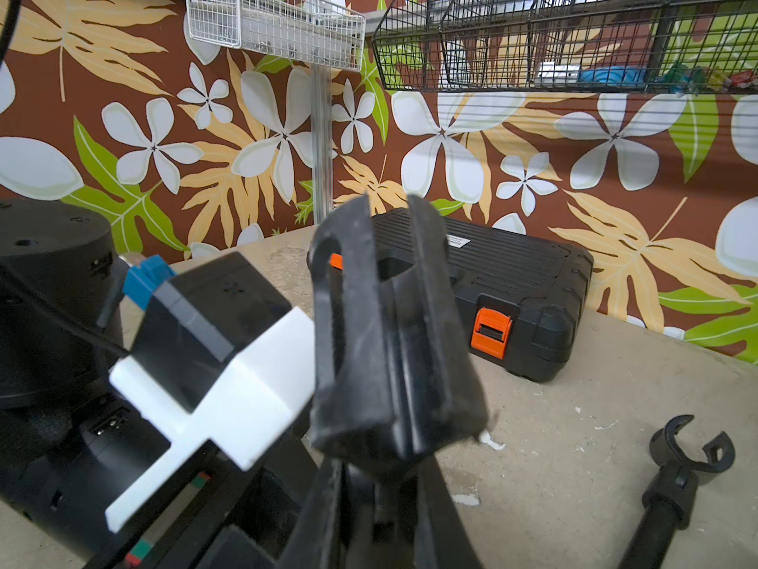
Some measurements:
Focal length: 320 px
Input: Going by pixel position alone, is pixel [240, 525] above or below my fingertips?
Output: Below
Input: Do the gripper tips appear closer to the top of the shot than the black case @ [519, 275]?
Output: No
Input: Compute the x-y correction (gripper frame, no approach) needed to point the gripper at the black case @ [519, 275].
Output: Right 18.2 centimeters, then down 8.0 centimeters
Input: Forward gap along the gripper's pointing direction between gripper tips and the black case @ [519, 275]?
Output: ~29.8 centimeters
